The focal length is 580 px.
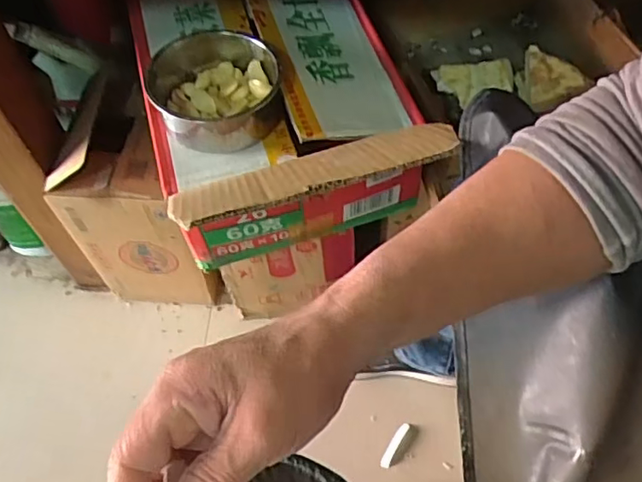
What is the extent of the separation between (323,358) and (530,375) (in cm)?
21.1

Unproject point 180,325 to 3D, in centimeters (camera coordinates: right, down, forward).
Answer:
(-22.1, 13.3, 91.8)

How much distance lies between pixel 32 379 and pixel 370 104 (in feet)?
2.195

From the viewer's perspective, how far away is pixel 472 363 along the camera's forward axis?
43.7 cm

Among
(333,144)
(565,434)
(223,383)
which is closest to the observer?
(223,383)

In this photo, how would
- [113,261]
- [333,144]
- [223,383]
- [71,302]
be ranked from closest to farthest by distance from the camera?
[223,383] → [333,144] → [113,261] → [71,302]

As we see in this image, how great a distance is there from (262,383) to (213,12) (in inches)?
21.06

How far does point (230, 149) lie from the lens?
564 mm

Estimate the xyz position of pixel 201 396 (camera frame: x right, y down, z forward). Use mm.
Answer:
(-53, 69, 261)

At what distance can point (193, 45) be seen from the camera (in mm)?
595

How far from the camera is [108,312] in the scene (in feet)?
3.081

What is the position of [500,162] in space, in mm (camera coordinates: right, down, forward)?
(105, -46, 341)

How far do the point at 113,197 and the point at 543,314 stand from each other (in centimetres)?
52.7

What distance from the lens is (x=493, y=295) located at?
0.331 metres

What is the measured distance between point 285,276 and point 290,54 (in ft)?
1.076

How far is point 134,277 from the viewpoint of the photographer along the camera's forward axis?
0.886 metres

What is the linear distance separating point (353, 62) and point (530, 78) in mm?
228

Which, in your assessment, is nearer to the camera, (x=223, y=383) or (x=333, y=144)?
(x=223, y=383)

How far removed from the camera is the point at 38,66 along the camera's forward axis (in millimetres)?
965

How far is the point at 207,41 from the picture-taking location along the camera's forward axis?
59.2 centimetres

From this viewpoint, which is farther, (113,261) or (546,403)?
(113,261)

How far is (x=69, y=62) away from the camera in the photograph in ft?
3.118

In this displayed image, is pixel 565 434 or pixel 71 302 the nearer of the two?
pixel 565 434
